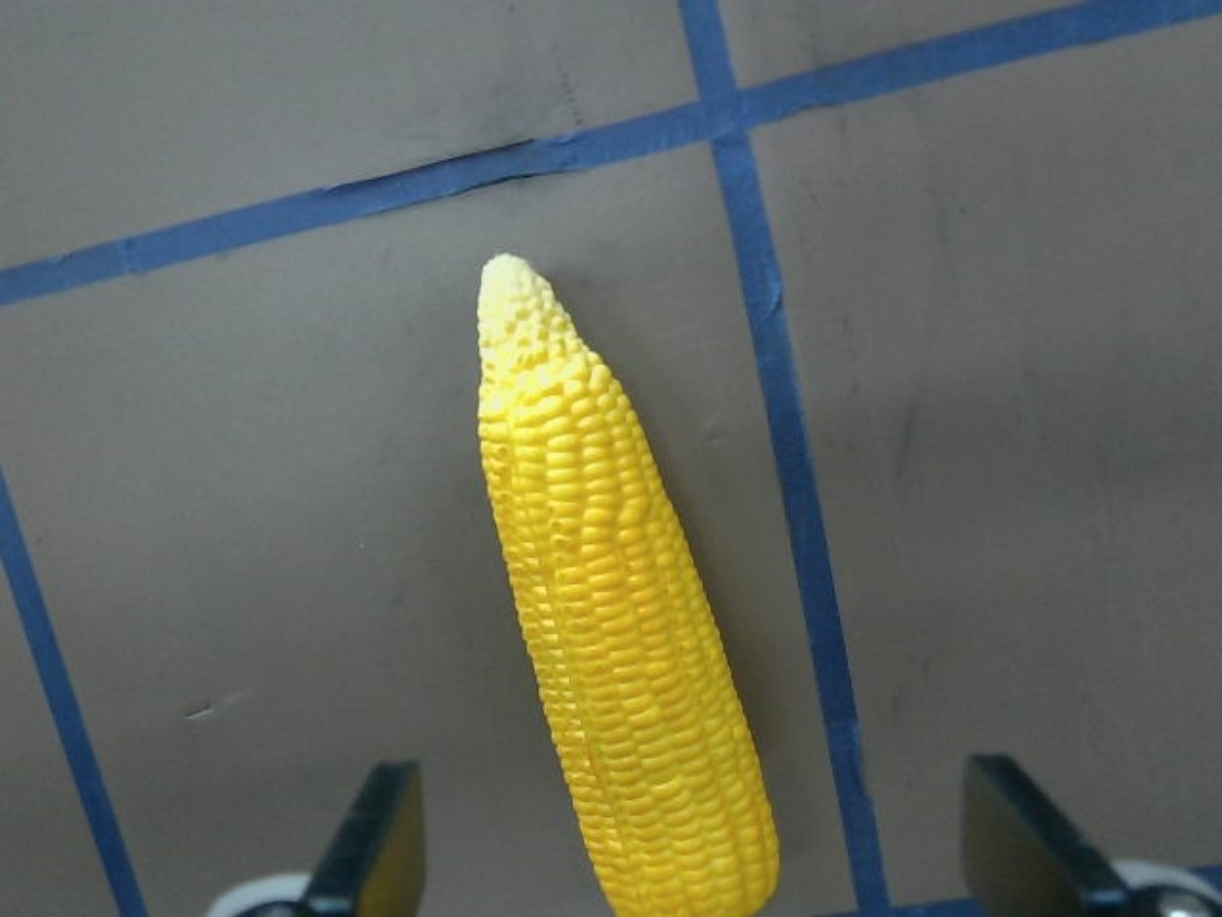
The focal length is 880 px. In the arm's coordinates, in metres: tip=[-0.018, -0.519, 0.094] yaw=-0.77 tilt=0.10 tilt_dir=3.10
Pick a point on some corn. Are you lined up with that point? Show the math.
Corn: pixel (652, 736)
Spot straight below the gripper: (685, 656)
Error right in the picture ≈ -0.008 m
Error up in the picture ≈ -0.019 m
Picture right, in the arm's axes = (cos(yaw), sin(yaw)) = (cos(-0.77), sin(-0.77)) = (0.718, -0.696)
Picture up, in the arm's axes = (-sin(yaw), cos(yaw)) = (0.696, 0.718)
Move = error right * picture right + error up * picture up = -0.008 * (0.718, -0.696) + (-0.019) * (0.696, 0.718) = (-0.019, -0.008) m
New position = tip + move = (-0.018, -0.519) + (-0.019, -0.008) = (-0.037, -0.527) m
Length of the move = sqrt((-0.019)^2 + (-0.008)^2) = 0.021 m
Lined up (within 0.02 m)? 0.021 >= 0.02, so no
